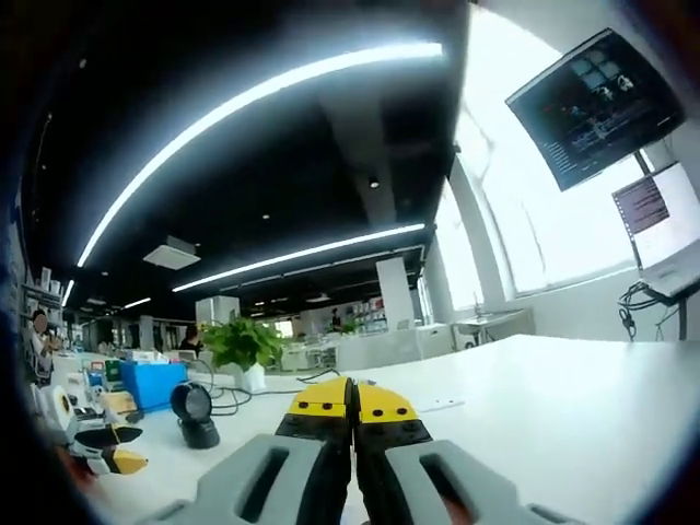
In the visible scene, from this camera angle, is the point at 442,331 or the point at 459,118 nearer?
the point at 459,118

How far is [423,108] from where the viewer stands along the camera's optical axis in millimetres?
1879

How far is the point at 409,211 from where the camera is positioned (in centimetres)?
368.2

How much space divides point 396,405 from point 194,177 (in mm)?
2965

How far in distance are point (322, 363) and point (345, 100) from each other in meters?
3.96

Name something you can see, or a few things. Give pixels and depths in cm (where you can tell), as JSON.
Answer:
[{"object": "black scanner", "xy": [197, 413], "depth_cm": 28.9}, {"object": "wall monitor", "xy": [597, 104]}, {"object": "potted plant", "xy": [243, 341], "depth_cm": 77.2}]

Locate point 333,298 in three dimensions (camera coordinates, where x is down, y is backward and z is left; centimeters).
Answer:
(64.1, -520.9, 69.5)

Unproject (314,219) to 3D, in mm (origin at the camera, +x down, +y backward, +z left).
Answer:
(-766, -3416, 748)

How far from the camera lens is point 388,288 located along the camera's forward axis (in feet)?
16.14

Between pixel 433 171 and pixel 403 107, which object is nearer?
pixel 403 107

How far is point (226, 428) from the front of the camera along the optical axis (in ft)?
1.24

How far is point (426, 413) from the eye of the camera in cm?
40.0

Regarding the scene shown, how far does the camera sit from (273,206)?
2921 millimetres

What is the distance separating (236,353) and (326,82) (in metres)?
2.03

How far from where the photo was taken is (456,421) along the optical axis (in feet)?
1.07

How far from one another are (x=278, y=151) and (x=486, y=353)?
247.1 centimetres

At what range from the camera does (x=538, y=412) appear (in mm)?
237

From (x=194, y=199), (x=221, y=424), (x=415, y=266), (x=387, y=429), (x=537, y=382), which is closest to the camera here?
(x=387, y=429)
